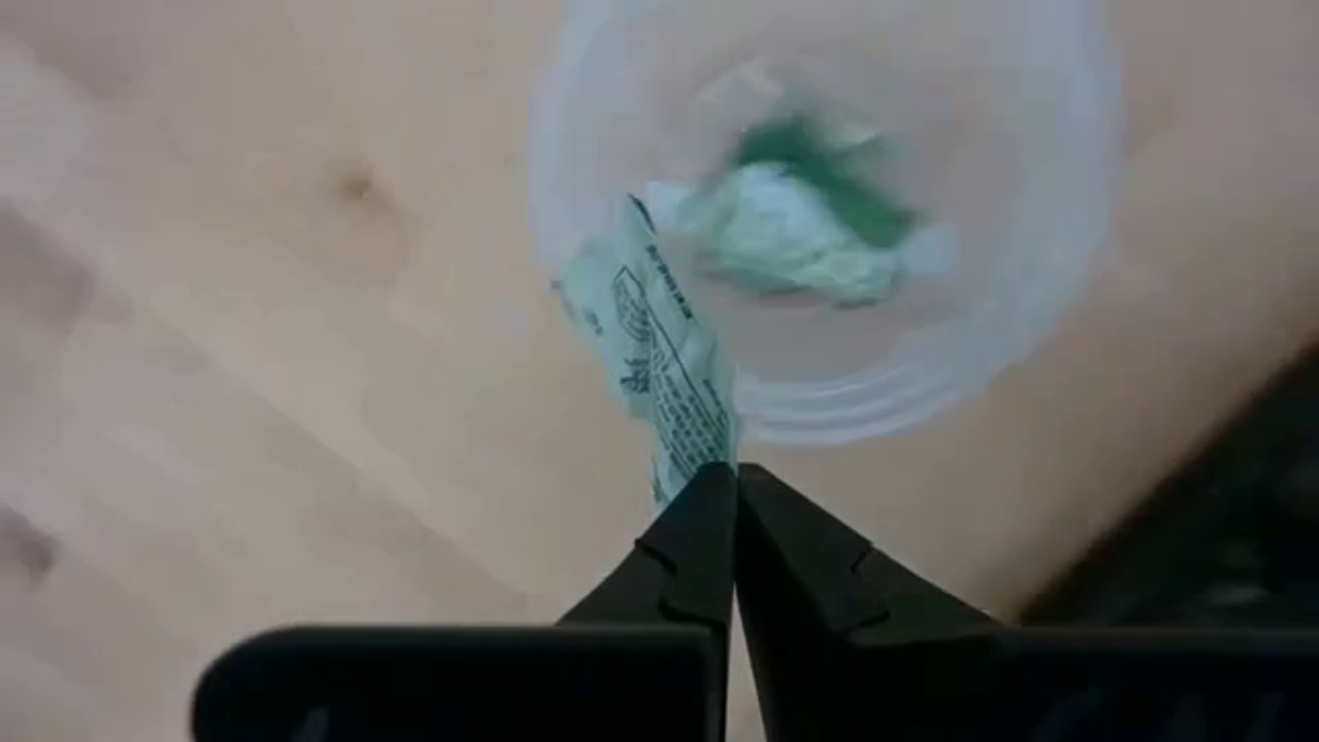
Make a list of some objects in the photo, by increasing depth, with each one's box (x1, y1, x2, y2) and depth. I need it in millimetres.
clear plastic bowl: [530, 0, 1119, 445]; 165 mm
black object: [1024, 348, 1319, 629]; 168 mm

